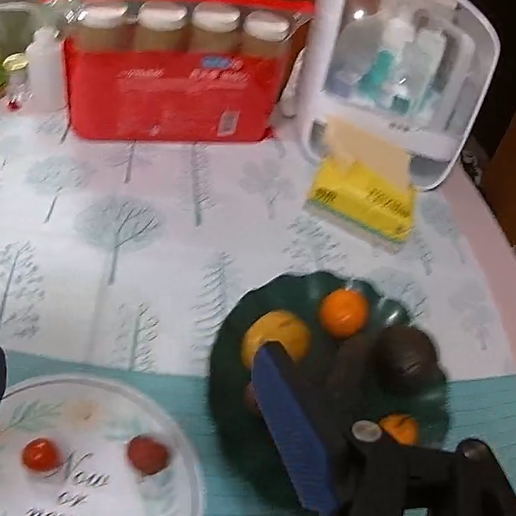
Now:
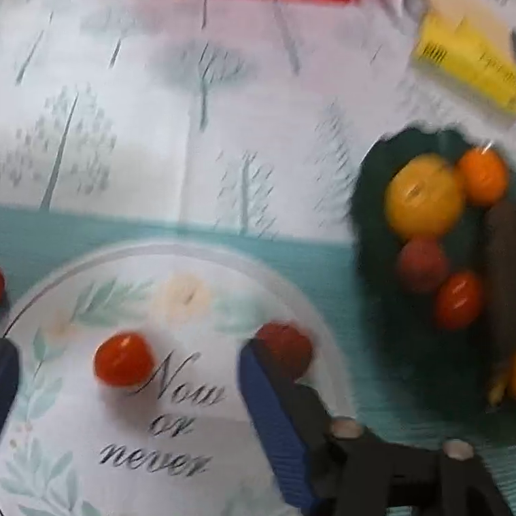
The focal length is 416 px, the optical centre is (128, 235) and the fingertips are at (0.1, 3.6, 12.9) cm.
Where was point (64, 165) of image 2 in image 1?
[6, 312]
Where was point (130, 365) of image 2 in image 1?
[45, 459]
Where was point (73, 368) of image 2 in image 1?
[8, 459]
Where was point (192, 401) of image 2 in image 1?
[87, 483]
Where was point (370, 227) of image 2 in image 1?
[225, 367]
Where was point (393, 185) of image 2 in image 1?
[251, 331]
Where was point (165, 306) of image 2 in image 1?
[71, 420]
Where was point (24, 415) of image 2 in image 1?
out of view
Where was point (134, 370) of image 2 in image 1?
[48, 462]
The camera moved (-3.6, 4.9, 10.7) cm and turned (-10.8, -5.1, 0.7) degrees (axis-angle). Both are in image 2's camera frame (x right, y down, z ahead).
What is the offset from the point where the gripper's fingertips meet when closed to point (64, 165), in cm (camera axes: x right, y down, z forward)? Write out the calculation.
In image 1: (6, 312)
Lens distortion: too large to triangulate
Depth by eye: about 28.0 cm
Right of the camera = (x - centre x) * depth / focal length = (64 - 128) * 28.0 / 416 = -4.3 cm
Down from the camera = (y - centre y) * depth / focal length = (165 - 235) * 28.0 / 416 = -4.7 cm
From the fingertips = (right, down, depth) - fingertips = (-4.3, -4.7, 28.0) - (0.1, 3.6, 12.9) = (-4.4, -8.3, 15.1) cm
Is that point where the fingertips would close? no
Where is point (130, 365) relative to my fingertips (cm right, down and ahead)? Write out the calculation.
In image 1: (45, 459)
Lens distortion: too large to triangulate
Depth by eye: about 18.4 cm
Right of the camera: about 0.1 cm
Down from the camera: about 6.0 cm
From the fingertips = (right, down, depth) - fingertips = (0.1, 6.0, 18.4) - (0.1, 3.6, 12.9) = (0.0, 2.4, 5.5) cm
Is that point where the fingertips would close? no
